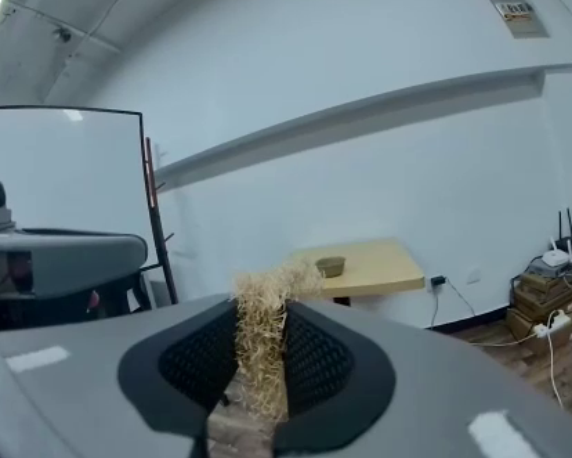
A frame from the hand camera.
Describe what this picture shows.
A wide-angle view from a gripper shows its dark jaws around a strawlike, shaggy tan object, with a small wooden table holding a bowl-like container, a whiteboard and a pale wall beyond.
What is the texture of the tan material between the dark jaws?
Shaggy and strawlike
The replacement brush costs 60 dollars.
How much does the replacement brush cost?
60 dollars
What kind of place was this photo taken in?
It is an indoor room with pale walls and a wood-look floor.
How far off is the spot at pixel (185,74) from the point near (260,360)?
approx. 167.5 cm
